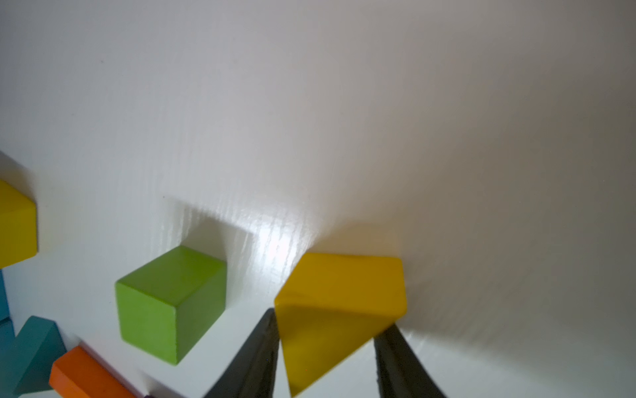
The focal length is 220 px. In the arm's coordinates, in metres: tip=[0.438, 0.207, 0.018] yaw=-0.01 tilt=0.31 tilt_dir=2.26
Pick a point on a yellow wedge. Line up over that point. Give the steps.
Yellow wedge: at (344, 286)
Where the gripper would land: (323, 322)
Offset right in the picture: about 0.009 m
Offset up in the picture: about 0.023 m
Picture right, in the arm's axes = (cos(yaw), sin(yaw)) = (cos(-0.01), sin(-0.01)) = (1.000, -0.010)
Picture up, in the arm's axes = (-sin(yaw), cos(yaw)) = (0.010, 1.000)
Move = offset right * picture right + offset up * picture up = 0.009 * (1.000, -0.010) + 0.023 * (0.010, 1.000) = (0.009, 0.023) m
Target = tip + move = (0.438, 0.207) + (0.009, 0.023) = (0.447, 0.230) m
Distance to move = sqrt(0.009^2 + 0.023^2) = 0.025 m
Lined up to begin with (within 0.02 m)? 0.025 >= 0.02, so no
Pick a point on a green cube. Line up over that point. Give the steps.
Green cube: at (168, 302)
Where the gripper would land: (323, 322)
Offset right in the picture: about -0.062 m
Offset up in the picture: about 0.010 m
Picture right, in the arm's axes = (cos(yaw), sin(yaw)) = (cos(-0.01), sin(-0.01)) = (1.000, -0.010)
Picture up, in the arm's axes = (-sin(yaw), cos(yaw)) = (0.010, 1.000)
Move = offset right * picture right + offset up * picture up = -0.062 * (1.000, -0.010) + 0.010 * (0.010, 1.000) = (-0.062, 0.011) m
Target = tip + move = (0.438, 0.207) + (-0.062, 0.011) = (0.376, 0.218) m
Distance to move = sqrt((-0.062)^2 + 0.011^2) = 0.063 m
Lined up to begin with (within 0.02 m)? 0.063 >= 0.02, so no
